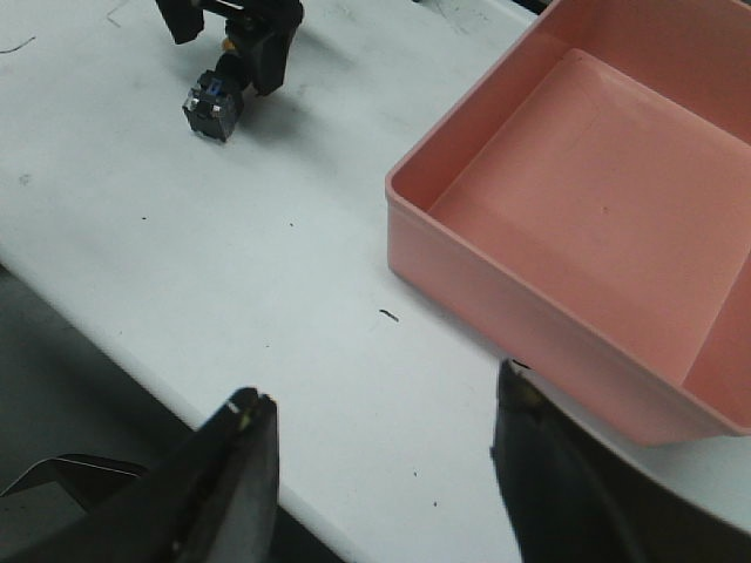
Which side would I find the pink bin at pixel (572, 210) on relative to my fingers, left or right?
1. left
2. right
2
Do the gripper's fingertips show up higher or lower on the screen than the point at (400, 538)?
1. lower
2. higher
2
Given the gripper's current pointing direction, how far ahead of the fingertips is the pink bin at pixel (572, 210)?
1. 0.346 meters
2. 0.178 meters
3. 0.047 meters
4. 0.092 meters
1
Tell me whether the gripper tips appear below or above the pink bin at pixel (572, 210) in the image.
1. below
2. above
1
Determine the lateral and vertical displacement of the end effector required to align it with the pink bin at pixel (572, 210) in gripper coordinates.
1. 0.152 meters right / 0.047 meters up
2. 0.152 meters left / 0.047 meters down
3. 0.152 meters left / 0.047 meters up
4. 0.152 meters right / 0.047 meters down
4
